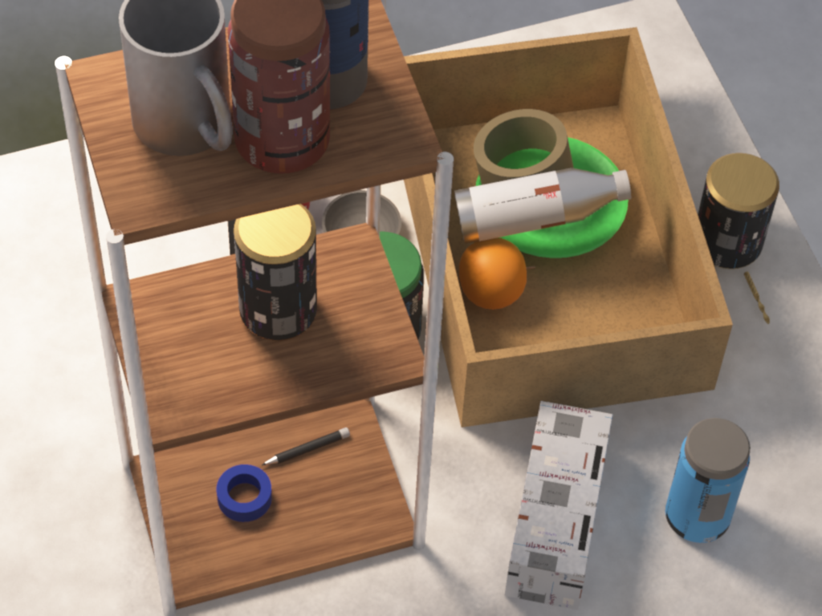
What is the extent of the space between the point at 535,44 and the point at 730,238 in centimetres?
28.8

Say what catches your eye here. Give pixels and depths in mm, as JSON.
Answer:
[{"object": "can", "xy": [738, 208], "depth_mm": 2168}, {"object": "jar", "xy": [280, 83], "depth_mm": 1463}]

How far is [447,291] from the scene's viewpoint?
2.10 metres

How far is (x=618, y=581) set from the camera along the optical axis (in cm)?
205.4

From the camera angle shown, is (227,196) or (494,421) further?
(494,421)

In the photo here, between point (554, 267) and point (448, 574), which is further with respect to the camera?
point (554, 267)

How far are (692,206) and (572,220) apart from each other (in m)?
0.12

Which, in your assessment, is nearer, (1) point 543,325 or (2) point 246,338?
(2) point 246,338

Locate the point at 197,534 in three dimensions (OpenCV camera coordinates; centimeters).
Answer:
(-20.2, 21.5, 205.3)

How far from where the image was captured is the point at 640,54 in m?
2.26

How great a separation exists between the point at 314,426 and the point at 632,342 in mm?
323

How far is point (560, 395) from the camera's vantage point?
2.13m

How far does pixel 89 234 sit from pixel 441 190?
34.4 cm

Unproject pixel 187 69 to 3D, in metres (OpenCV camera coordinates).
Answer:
(-0.153, -0.164, 1.483)

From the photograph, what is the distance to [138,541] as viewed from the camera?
6.768 ft

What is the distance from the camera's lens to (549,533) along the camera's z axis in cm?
200.3

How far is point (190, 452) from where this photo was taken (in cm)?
210.2

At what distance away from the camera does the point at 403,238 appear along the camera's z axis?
2.12 m
